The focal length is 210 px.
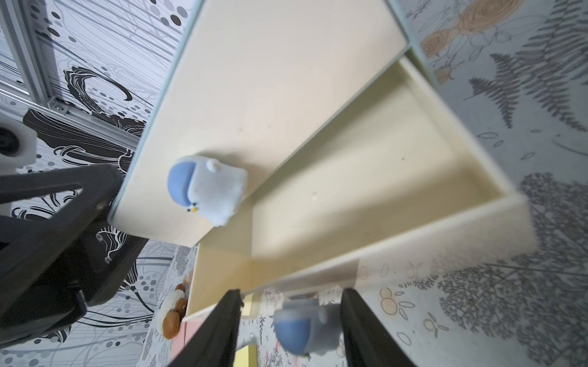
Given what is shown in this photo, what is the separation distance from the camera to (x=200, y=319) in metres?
0.14

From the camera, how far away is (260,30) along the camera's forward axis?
0.06 m

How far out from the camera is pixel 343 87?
0.08m

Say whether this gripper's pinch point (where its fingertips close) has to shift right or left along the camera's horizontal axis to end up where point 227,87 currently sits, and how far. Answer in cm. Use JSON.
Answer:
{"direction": "left", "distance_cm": 2.4}

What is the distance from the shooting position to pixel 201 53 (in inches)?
2.64

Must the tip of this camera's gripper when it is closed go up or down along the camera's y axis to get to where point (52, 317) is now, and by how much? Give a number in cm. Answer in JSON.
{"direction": "down", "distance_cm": 2.5}

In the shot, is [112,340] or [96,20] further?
[112,340]

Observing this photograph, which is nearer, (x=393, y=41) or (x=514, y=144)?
(x=393, y=41)

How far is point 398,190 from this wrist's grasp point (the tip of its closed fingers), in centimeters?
7.3

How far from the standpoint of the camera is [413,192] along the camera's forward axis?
0.10m

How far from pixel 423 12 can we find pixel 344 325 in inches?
10.95

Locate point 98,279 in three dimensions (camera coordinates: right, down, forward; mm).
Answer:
(-135, 63, 144)

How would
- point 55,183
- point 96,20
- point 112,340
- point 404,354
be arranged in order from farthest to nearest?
point 112,340 → point 96,20 → point 55,183 → point 404,354

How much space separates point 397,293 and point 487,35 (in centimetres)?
19.3

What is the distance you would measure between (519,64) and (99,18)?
56.7 cm

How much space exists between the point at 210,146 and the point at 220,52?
37 mm

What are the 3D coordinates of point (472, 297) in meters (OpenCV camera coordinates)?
(0.101, 0.059, 0.115)

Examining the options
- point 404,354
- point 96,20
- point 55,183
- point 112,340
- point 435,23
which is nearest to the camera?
point 404,354

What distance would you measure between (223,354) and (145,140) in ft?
0.28

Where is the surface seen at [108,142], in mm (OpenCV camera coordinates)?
(-564, -119, 635)

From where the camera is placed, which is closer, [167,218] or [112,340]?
[167,218]

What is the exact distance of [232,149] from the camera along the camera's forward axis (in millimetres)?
95

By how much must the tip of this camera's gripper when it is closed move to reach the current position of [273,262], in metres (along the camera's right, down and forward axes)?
(-0.015, 0.008, 0.068)

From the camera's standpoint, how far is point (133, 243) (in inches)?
5.99

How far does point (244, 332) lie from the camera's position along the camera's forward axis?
0.25 metres

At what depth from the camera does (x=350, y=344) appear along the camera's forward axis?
8.4 centimetres

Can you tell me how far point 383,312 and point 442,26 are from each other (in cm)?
23.6
